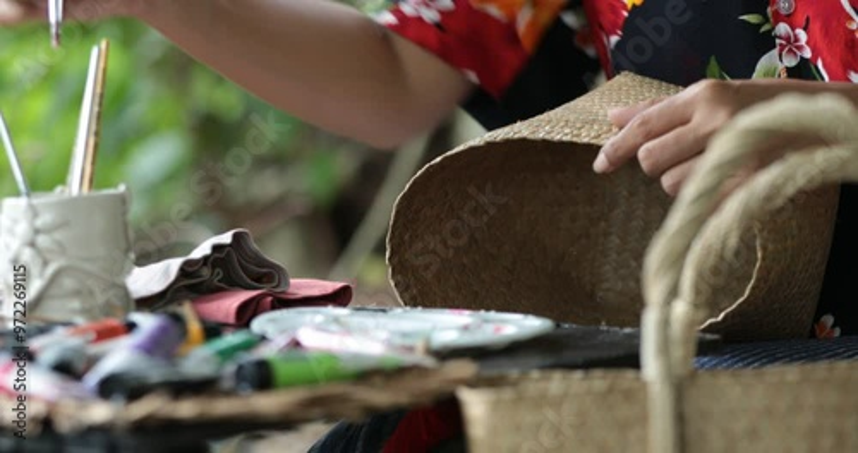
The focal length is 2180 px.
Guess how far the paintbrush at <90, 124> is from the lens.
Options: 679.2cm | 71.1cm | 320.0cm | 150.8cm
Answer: 150.8cm
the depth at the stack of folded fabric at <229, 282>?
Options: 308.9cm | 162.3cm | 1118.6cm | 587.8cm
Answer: 162.3cm
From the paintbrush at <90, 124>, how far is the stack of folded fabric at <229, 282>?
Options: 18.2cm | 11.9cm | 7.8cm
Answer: 18.2cm
